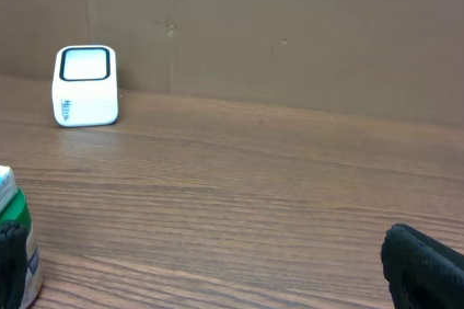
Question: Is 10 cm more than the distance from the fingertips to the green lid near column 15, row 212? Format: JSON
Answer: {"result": false}

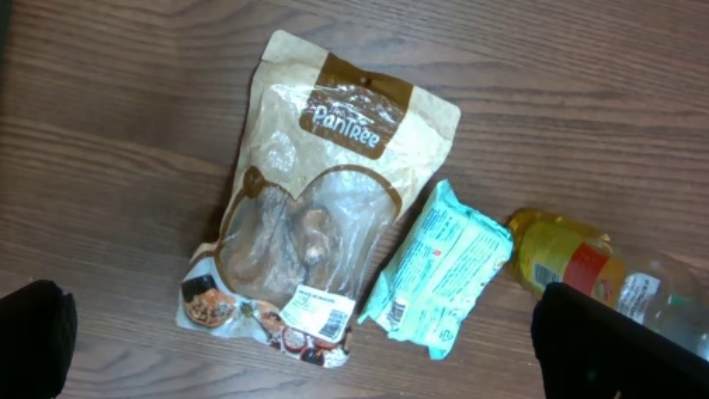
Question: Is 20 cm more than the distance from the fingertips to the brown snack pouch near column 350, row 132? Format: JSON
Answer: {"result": false}

